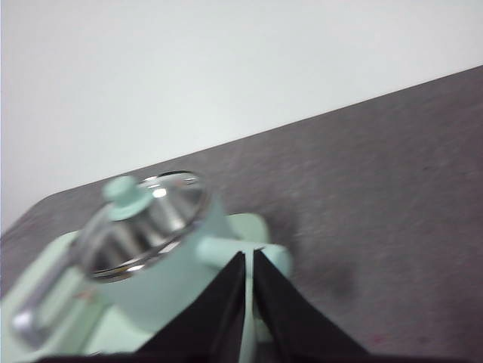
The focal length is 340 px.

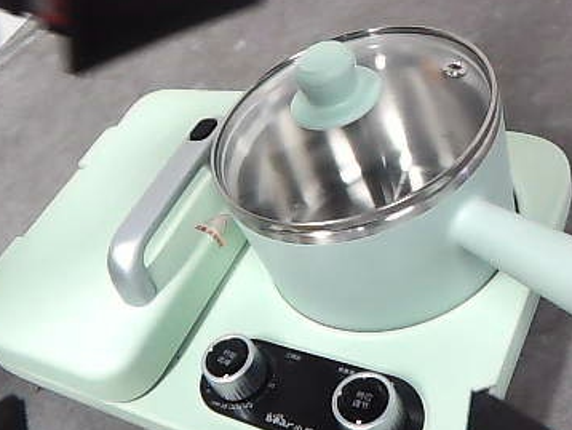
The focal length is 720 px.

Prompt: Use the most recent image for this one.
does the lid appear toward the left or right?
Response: right

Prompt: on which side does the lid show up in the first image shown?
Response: left

